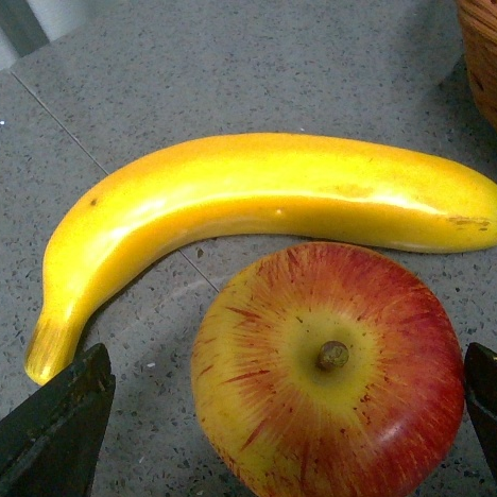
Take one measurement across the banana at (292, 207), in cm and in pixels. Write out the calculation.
Physical size ≈ 16.0 cm
Endpoints: (43, 284), (450, 160)
Size in the image = √((450 − 43)² + (284 − 160)²) = 425 px
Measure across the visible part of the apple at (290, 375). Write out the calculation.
Physical size ≈ 6.0 cm
Endpoints: (191, 375), (462, 375)
Size in the image = 462 − 191 = 271 px
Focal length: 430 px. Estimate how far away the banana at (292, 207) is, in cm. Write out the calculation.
Depth = focal length × physical size / size in the image = 430 × 16.0 / 425 = 16.2 cm
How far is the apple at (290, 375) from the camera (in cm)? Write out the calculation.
Depth = focal length × physical size / size in the image = 430 × 6.0 / 271 = 9.5 cm
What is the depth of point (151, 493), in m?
0.143
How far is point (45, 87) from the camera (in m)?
0.267
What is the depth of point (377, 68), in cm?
23.5
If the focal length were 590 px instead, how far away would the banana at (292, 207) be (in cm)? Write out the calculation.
Depth = focal length × physical size / size in the image = 590 × 16.0 / 425 = 22.2 cm
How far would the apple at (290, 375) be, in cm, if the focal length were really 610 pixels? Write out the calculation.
Depth = focal length × physical size / size in the image = 610 × 6.0 / 271 = 13.5 cm
